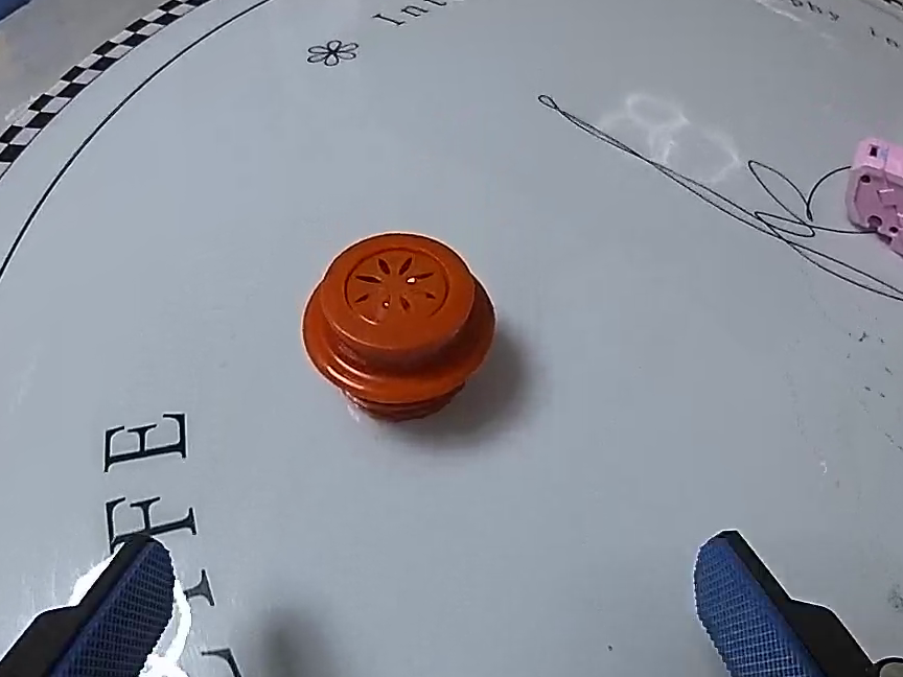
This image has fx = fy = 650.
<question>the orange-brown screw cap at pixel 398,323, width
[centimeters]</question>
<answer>4.1 cm</answer>
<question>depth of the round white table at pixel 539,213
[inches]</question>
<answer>8.0 in</answer>
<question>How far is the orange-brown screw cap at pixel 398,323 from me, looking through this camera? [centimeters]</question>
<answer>13.7 cm</answer>
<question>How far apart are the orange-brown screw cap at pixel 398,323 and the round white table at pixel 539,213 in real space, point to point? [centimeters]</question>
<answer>8.8 cm</answer>
